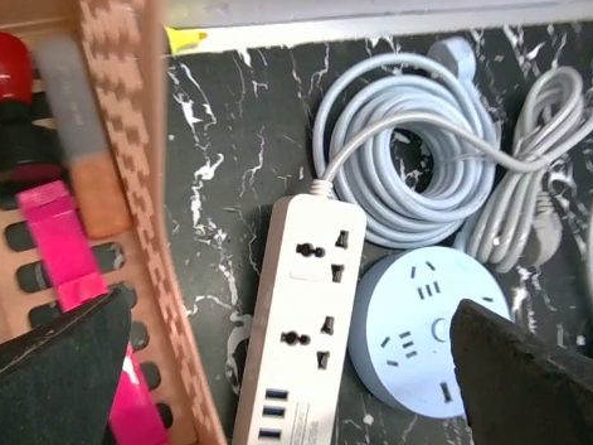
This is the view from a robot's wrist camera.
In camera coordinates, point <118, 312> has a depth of 14.3cm.
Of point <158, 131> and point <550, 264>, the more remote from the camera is point <550, 264>.
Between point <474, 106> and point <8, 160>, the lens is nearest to point <8, 160>.
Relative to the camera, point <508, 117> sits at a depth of 42.8cm.
